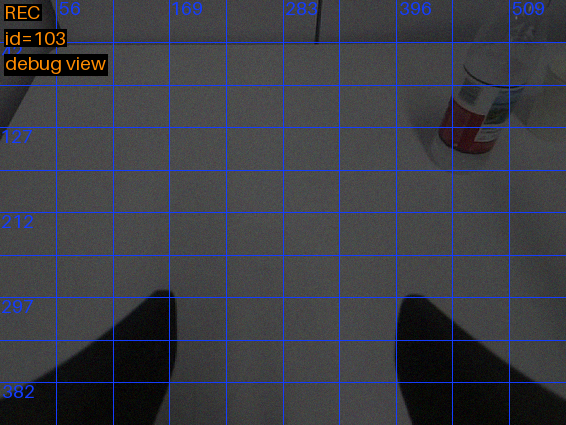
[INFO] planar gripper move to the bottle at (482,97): right by 0.188 m, up by 0.011 m
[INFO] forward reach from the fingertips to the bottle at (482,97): 0.330 m
